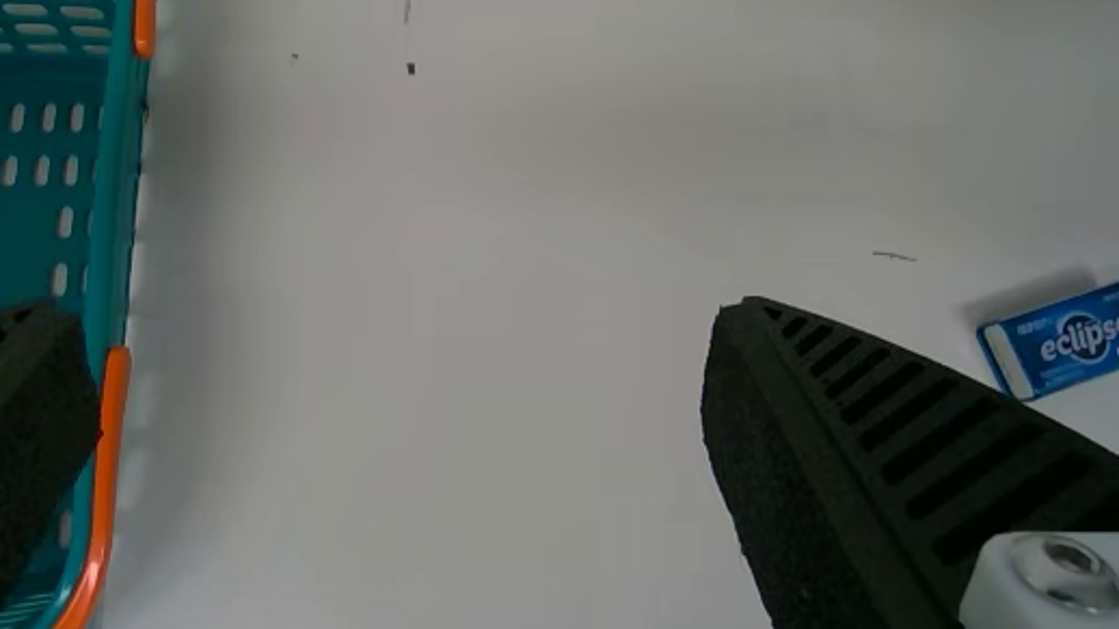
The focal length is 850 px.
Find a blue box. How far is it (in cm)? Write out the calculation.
Position in the image: (1070, 342)
Edges: (1058, 300), (1084, 380)
Apparent size = √((1084 - 1058)² + (380 - 300)²) = 84 px
True size ≈ 3.7 cm
Depth = focal length · true size / apparent size = 850 · 3.7 / 84 = 37.4 cm
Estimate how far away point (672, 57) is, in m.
0.43
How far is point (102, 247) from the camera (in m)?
0.32
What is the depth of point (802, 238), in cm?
41.3
